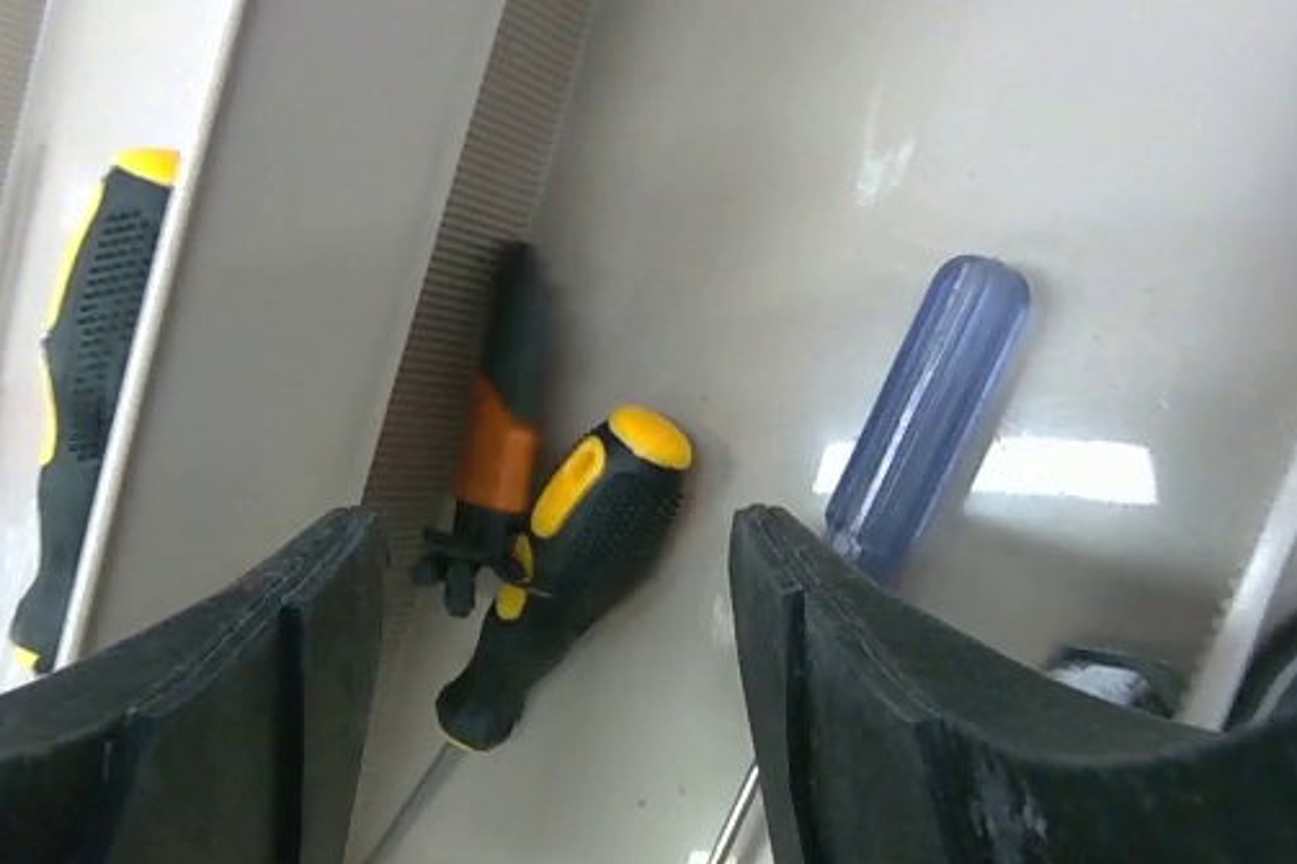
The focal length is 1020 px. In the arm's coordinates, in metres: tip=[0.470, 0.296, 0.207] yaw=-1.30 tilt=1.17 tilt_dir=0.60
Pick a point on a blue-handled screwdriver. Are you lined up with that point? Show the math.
Blue-handled screwdriver: pixel (924, 406)
Spot straight below the gripper: (747, 542)
Gap right in the image ≈ 0.040 m
Gap up in the image ≈ 0.019 m
Image right, in the arm's axes = (cos(yaw), sin(yaw)) = (cos(-1.30), sin(-1.30)) = (0.267, -0.964)
Image up, in the arm's axes = (-sin(yaw), cos(yaw)) = (0.964, 0.267)
Move = gap right × image right + gap up × image up = 0.040 × (0.267, -0.964) + 0.019 × (0.964, 0.267) = (0.029, -0.033) m
Target = tip + move = (0.470, 0.296) + (0.029, -0.033) = (0.499, 0.263) m
Distance to move = √(0.029² + (-0.033)²) = 0.044 m
Lined up (within 0.02 m)? 0.044 ≥ 0.02, so no
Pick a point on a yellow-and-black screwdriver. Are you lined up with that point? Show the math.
Yellow-and-black screwdriver: pixel (563, 560)
Spot straight below the gripper: (747, 542)
Gap right in the image ≈ -0.026 m
Gap up in the image ≈ -0.003 m
Image right, in the arm's axes = (cos(yaw), sin(yaw)) = (cos(-1.30), sin(-1.30)) = (0.267, -0.964)
Image up, in the arm's axes = (-sin(yaw), cos(yaw)) = (0.964, 0.267)
Move = gap right × image right + gap up × image up = -0.026 × (0.267, -0.964) + (-0.003) × (0.964, 0.267) = (-0.010, 0.024) m
Target = tip + move = (0.470, 0.296) + (-0.010, 0.024) = (0.460, 0.320) m
Distance to move = √((-0.010)² + 0.024²) = 0.026 m
Lined up (within 0.02 m)? 0.026 ≥ 0.02, so no
